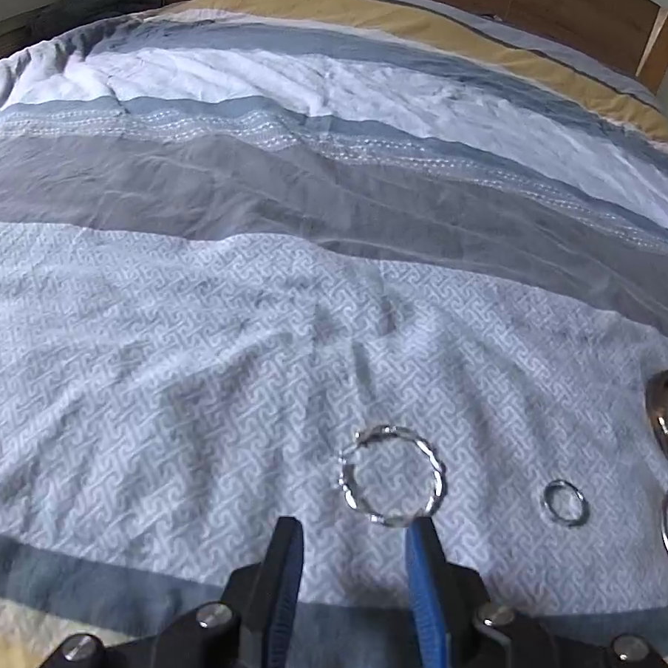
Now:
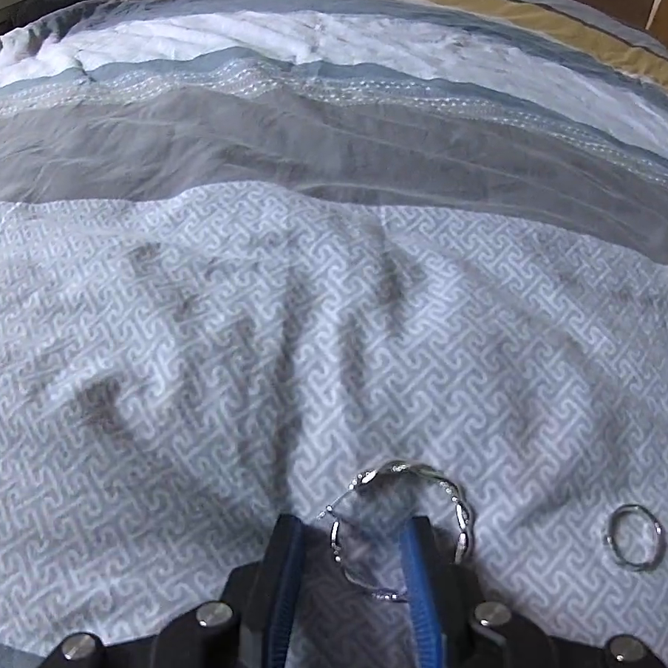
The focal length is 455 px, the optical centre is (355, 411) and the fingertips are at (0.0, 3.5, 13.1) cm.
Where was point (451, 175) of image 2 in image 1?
[434, 235]
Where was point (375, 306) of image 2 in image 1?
[376, 337]
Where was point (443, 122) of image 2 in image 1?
[432, 184]
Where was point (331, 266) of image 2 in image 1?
[345, 306]
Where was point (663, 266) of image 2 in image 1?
[600, 311]
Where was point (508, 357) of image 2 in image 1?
[467, 373]
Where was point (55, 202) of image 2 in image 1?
[118, 231]
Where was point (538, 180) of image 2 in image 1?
[504, 239]
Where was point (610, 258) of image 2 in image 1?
[554, 305]
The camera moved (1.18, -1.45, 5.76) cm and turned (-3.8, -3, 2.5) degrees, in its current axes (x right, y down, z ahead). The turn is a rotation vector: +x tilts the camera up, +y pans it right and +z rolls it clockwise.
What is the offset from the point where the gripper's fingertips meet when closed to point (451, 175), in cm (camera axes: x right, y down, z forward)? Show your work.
Same point in image 1: (434, 235)
Lens distortion: too large to triangulate
Depth by eye ≈ 19.8 cm
Right of the camera ≈ 4.7 cm
Down from the camera ≈ -11.6 cm
Offset = (right, down, depth) - fingertips = (4.7, -11.6, 19.8) - (0.0, 3.5, 13.1) = (4.7, -15.1, 6.7) cm
Would closing now pinch that exact spot? no
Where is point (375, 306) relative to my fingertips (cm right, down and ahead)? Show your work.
Same point in image 1: (376, 337)
Lens distortion: small
With the camera's turn undone = (376, 337) rotated by (3.8, 3, -2.5) degrees = (396, 304)
Parallax in x = 396 - 375 = 21 px
Pixels from centre = 396 - 355 = 41 px
Depth = (focal length · move right - pixels from centre · move ahead) / parallax = (455 · 1.18 - 41 · 5.76) / 21 = (536.9 - 236.16) / 21 = 300.74 / 21 = 14.3 cm
Right of the camera = (x - centre x) · depth / focal length = (375 - 355) · 14.3 / 455 = 0.6 cm
Down from the camera = (y - centre y) · depth / focal length = (306 - 411) · 14.3 / 455 = -3.3 cm
Offset = (right, down, depth) - fingertips = (0.6, -3.3, 14.3) - (0.0, 3.5, 13.1) = (0.6, -6.8, 1.2) cm
Would closing now pinch that exact spot? no
